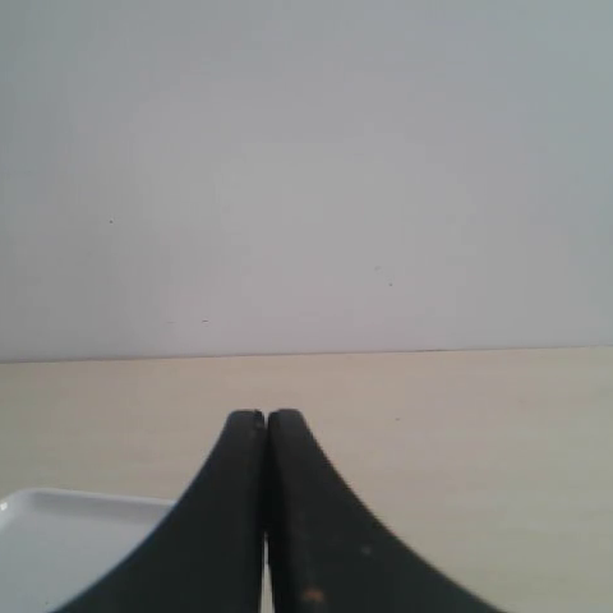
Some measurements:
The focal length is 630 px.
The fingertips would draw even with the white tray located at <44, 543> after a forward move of 25.3 cm.
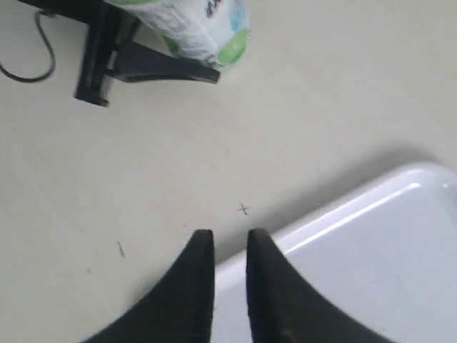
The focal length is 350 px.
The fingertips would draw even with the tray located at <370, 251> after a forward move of 11.3 cm.
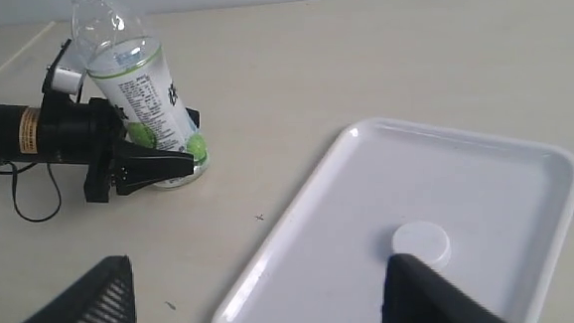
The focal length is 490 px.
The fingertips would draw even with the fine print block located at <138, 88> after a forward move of 30.6 cm.
